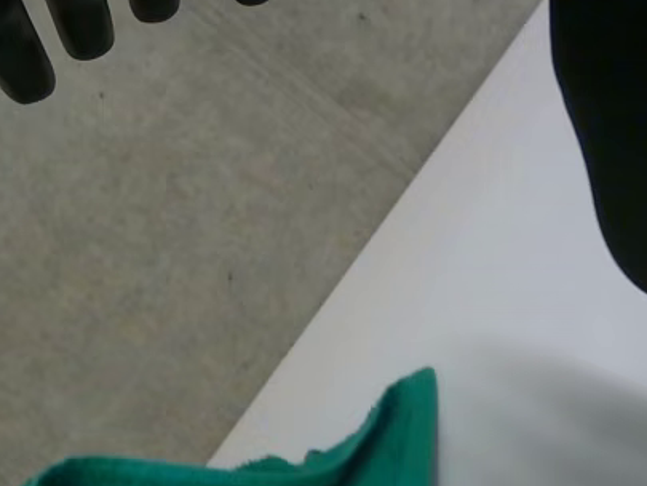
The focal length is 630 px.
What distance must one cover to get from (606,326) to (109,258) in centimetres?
47.9

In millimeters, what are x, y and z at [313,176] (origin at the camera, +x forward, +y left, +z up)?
(678, 11, 72)

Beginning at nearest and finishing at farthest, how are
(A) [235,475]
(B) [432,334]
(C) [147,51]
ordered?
(A) [235,475]
(B) [432,334]
(C) [147,51]

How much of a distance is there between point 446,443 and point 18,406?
46.9 cm

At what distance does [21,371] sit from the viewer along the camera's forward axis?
2.025 ft

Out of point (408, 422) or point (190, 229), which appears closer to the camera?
point (408, 422)

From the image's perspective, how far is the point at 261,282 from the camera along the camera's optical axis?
67.3cm

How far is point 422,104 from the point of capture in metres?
0.703

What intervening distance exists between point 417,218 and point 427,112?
0.503ft

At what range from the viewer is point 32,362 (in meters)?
0.619

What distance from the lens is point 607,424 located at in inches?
10.71

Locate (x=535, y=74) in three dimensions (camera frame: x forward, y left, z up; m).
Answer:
(0.590, -0.194, 0.155)

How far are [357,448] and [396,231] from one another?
310 mm

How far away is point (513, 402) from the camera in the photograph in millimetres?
327

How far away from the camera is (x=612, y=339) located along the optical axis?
0.300 m

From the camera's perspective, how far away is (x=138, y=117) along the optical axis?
0.627 m

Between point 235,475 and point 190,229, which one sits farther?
point 190,229

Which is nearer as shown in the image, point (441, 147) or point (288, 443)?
point (288, 443)

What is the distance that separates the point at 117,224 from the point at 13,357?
0.171 m

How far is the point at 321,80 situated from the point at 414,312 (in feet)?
0.994

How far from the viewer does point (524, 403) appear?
0.320 meters

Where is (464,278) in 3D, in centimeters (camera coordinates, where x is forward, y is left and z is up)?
(45.1, -9.8, -2.5)

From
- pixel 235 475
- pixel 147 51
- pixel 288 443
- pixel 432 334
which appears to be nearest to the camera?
pixel 235 475
